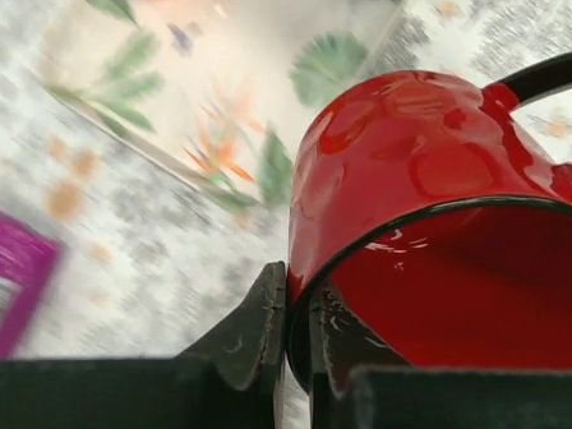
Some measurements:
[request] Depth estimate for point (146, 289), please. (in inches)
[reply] 17.4 in
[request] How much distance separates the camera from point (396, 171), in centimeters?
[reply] 11.3 cm
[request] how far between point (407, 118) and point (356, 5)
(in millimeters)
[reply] 322 mm
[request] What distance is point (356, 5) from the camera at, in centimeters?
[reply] 41.5 cm
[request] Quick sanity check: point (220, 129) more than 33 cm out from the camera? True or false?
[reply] True
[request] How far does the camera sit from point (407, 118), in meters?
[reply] 0.132 m
